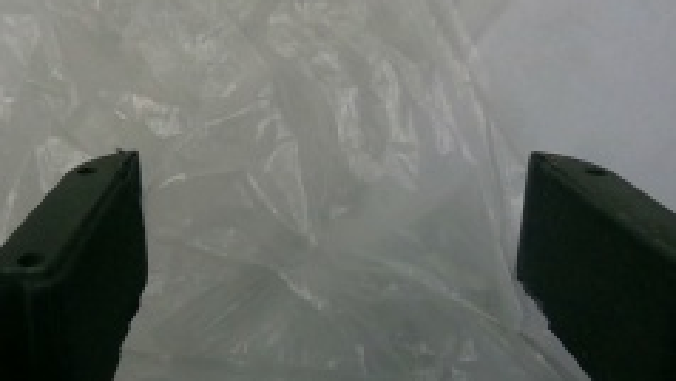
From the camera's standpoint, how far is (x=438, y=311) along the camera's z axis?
0.416 feet

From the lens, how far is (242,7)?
143mm

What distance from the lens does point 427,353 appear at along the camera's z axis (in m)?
0.12

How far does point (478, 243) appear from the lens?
129 mm

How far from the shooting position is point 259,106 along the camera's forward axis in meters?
0.14

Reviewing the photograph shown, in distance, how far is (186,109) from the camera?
0.14 meters

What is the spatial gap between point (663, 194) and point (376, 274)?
0.199 ft

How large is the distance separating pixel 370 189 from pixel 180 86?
50 mm

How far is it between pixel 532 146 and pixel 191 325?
80 millimetres

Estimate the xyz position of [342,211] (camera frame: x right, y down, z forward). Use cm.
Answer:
(0.1, 0.4, 13.1)

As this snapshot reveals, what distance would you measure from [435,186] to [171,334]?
63 millimetres

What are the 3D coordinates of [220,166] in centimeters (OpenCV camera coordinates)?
(-2.6, -0.5, 13.4)

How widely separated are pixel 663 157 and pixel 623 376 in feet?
0.22

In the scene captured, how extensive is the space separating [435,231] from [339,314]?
2.6cm

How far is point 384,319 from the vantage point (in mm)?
126

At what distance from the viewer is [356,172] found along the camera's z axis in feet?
0.44

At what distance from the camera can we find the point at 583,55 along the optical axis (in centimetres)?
13.8

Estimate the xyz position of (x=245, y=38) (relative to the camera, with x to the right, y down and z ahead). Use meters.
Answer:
(-0.022, -0.036, 0.141)
